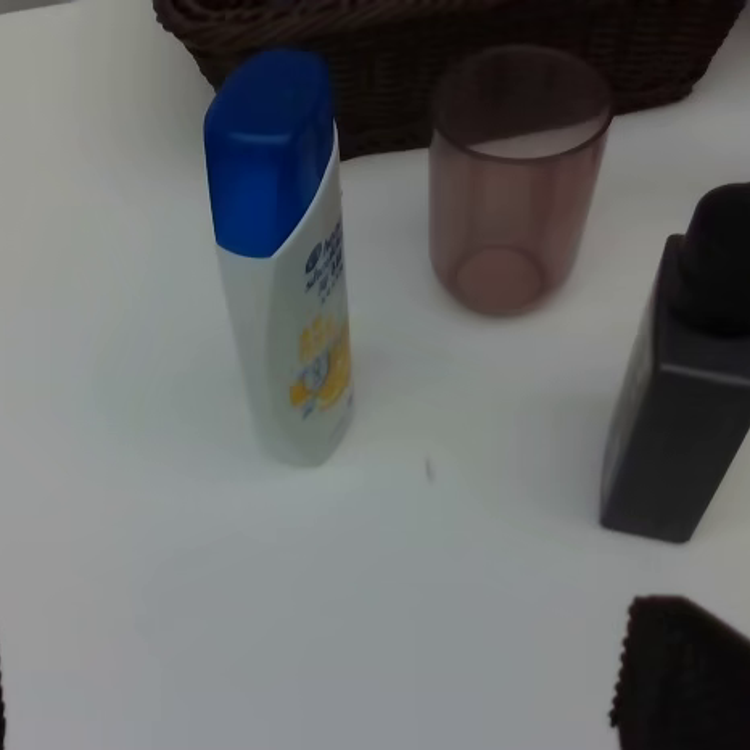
Which is further off, the upright white blue-capped shampoo bottle @ [285, 259] or the translucent pink cup @ [519, 179]? Answer: the translucent pink cup
How long would the translucent pink cup @ [519, 179] be if I held it up to a ruler? Use centimeters. Round it. Don't use digits. Answer: twelve centimetres
the translucent pink cup @ [519, 179] broader than 8.4 centimetres
(Y/N) Answer: N
Estimate how far the translucent pink cup @ [519, 179] lies from the upright white blue-capped shampoo bottle @ [285, 259] in the physical scene. Use centimeters. Round it. Don't use digits. Answer: eleven centimetres
